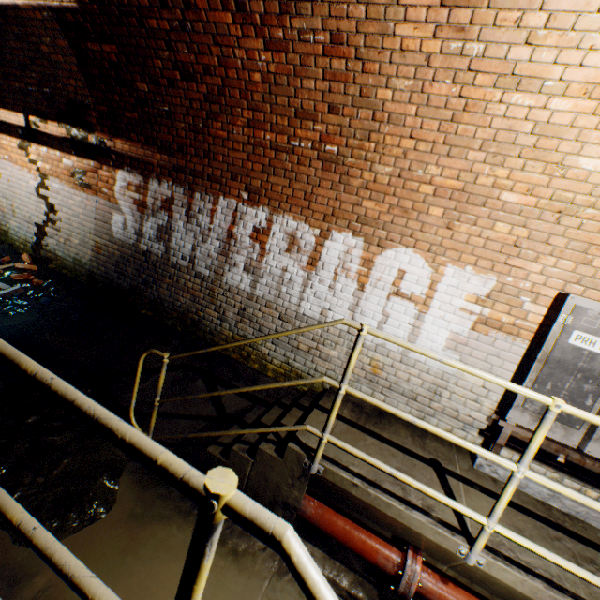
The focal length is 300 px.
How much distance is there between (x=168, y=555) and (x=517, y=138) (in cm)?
448

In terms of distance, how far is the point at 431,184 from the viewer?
9.88 feet

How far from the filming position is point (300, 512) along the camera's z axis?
2.64 m

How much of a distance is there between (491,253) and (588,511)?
100 inches

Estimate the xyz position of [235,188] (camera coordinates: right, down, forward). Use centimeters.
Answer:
(-86, -149, 401)

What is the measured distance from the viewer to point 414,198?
3.14m

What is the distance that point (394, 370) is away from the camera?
11.8ft

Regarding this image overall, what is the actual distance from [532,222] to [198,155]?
3987 mm

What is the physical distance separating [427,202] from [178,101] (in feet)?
11.0

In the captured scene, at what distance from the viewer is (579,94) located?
2.17 meters

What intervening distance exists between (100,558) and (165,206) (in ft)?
13.4

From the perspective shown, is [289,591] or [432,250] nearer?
[289,591]

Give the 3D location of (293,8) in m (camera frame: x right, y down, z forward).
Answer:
(-0.05, -2.48, 2.56)

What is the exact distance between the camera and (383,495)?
238 cm

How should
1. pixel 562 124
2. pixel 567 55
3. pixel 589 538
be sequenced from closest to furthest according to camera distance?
pixel 567 55 < pixel 562 124 < pixel 589 538

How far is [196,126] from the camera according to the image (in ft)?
12.8

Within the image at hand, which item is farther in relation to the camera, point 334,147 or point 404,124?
point 334,147

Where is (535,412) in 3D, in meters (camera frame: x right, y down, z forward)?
(2.22, 1.05, 2.82)

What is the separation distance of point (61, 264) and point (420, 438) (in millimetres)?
6620

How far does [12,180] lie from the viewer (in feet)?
19.3

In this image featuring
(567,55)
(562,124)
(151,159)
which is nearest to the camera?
(567,55)

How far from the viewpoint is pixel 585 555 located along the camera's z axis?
2.39 meters

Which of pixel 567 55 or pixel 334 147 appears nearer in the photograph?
pixel 567 55
